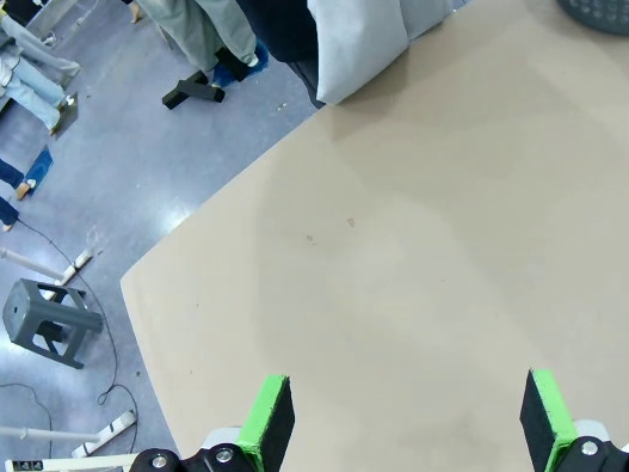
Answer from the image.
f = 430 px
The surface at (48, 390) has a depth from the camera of 1.925 m.
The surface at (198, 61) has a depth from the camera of 2.018 m.
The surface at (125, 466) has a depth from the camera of 1.435 m.
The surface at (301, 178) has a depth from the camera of 0.586 m.
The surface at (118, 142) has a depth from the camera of 2.321 m.
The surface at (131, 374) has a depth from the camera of 1.712 m.
